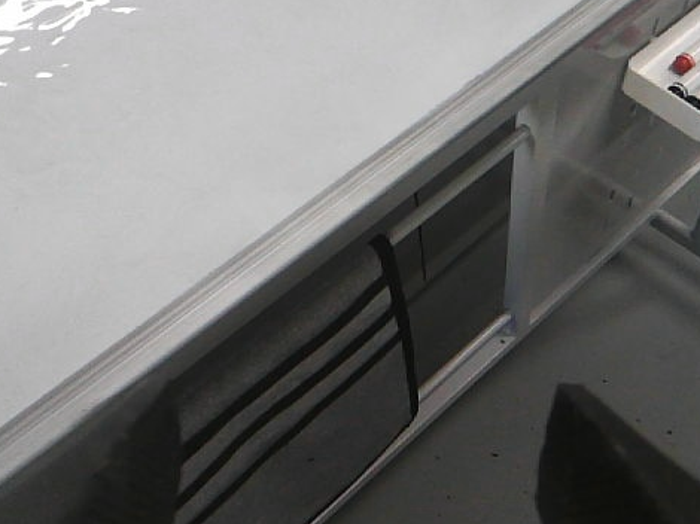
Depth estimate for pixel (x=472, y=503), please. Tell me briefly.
It's about 42.7 inches away.
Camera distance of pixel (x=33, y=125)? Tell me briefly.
Roughly 11.1 inches.
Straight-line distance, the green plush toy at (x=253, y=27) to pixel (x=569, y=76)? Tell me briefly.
I can't find the green plush toy in this picture.
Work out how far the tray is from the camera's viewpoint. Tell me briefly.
21.8 inches or so.
